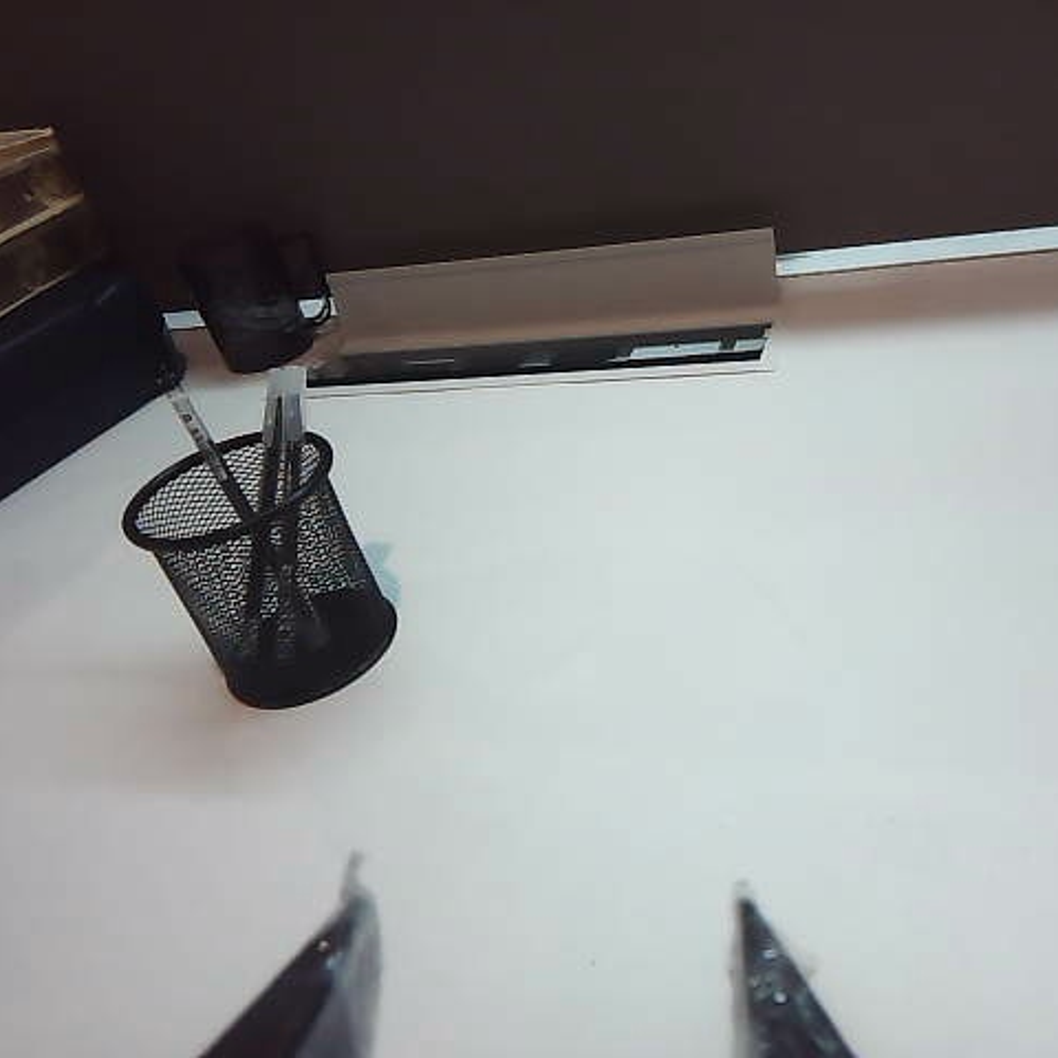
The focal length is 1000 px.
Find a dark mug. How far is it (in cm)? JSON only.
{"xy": [245, 276], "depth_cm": 78.9}
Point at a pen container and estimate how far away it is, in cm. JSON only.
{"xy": [270, 574], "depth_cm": 42.8}
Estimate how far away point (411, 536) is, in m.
0.562
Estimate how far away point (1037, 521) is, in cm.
46.4
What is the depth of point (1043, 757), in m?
0.355
